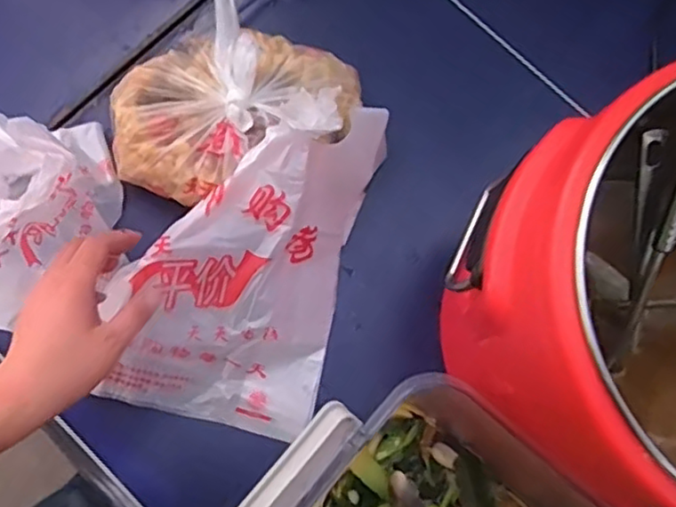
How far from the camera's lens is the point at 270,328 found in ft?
1.92

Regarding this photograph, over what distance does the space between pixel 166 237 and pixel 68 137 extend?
143 mm

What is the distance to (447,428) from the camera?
0.58 meters

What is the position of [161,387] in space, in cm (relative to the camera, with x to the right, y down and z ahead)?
(-15.9, 12.0, 57.8)

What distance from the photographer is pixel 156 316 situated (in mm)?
562

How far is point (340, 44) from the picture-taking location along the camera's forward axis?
70.4cm

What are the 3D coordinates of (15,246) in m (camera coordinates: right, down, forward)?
(-0.273, -0.006, 0.540)

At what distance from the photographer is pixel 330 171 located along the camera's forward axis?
58.9 cm

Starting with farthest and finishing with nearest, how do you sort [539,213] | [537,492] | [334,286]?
[334,286]
[537,492]
[539,213]

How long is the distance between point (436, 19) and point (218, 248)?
1.210 ft

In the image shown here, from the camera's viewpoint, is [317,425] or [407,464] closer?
[317,425]

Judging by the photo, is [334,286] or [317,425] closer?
[317,425]

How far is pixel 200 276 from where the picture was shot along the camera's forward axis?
0.57 m

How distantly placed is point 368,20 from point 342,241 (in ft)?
0.86

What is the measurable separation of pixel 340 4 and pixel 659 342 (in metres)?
0.47

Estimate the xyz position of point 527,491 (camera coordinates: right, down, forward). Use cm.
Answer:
(16.0, 20.1, 55.2)

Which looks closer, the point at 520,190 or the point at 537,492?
the point at 520,190

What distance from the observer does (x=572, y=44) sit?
71.6cm

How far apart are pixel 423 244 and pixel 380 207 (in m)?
0.06

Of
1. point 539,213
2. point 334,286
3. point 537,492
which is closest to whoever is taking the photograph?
point 539,213

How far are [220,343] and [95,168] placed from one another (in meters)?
0.20

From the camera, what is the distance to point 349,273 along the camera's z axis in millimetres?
636

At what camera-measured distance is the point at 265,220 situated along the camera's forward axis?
1.854ft
